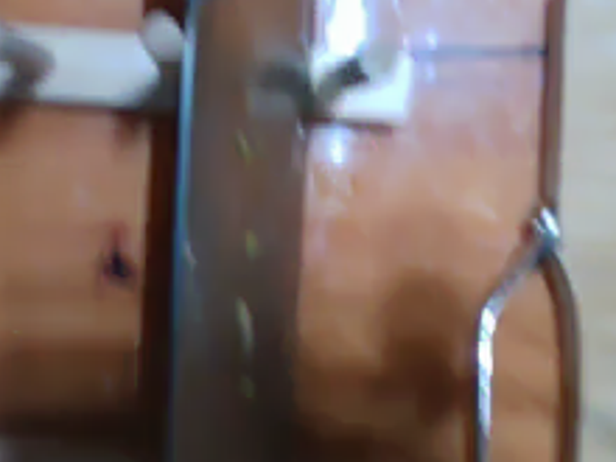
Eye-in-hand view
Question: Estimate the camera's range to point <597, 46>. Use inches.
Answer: About 14.6 in.

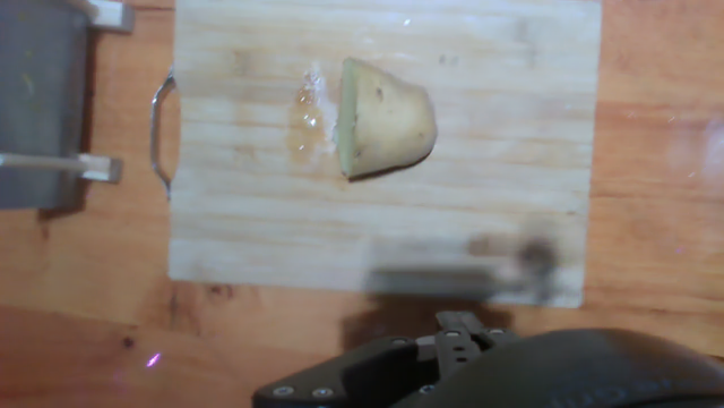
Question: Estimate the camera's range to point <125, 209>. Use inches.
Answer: About 17.0 in.

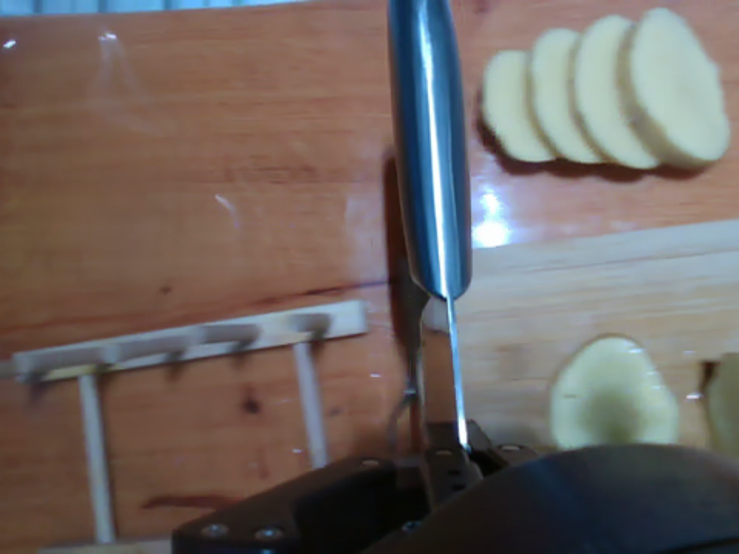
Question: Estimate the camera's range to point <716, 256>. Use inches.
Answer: About 14.8 in.

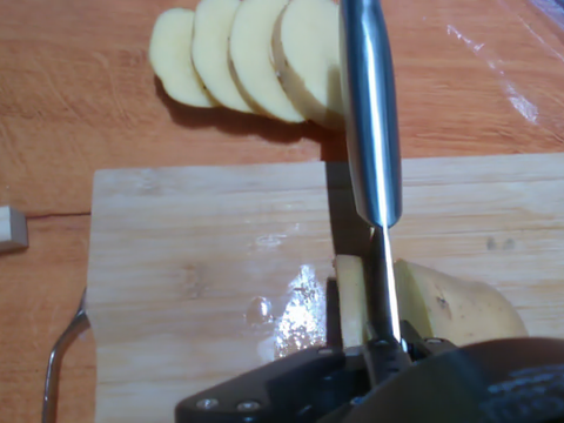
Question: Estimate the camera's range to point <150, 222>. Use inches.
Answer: About 11.2 in.

